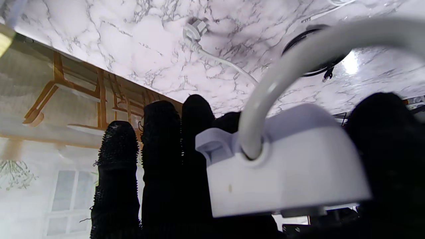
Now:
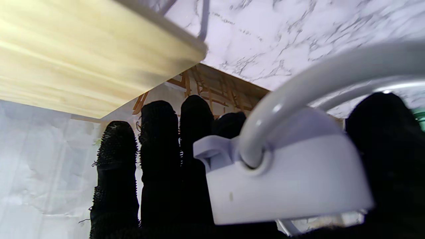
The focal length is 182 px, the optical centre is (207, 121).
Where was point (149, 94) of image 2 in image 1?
[50, 102]
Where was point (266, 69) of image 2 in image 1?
[174, 83]
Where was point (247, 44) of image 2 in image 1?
[150, 57]
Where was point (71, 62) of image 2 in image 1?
out of view
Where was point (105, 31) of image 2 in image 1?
out of view
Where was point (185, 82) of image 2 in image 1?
[100, 92]
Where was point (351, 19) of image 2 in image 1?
[227, 46]
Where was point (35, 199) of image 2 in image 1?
out of view
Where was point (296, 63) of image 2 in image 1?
[198, 79]
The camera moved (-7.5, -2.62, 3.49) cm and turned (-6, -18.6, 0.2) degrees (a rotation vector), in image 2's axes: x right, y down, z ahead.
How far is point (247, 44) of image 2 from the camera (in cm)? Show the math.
Match in image 1: (150, 57)
Lens distortion: small
Without the rotation = (150, 57) rotated by (6, 18.6, -0.2) degrees = (210, 38)
Shift in x = 210 - 247 = -37 px
Pixels from centre = 210 - 207 = 3 px
Depth = (focal length × move right - pixels from centre × move ahead) / shift = (182 × (-7.5) - 3 × 3.49) / (-37) = (-1365 - 10.47) / (-37) = -1375.47 / (-37) = 37.2 cm
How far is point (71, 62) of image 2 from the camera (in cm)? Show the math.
Match in image 1: out of view, so can't triangulate
Depth by eye ≈ 10.2 cm
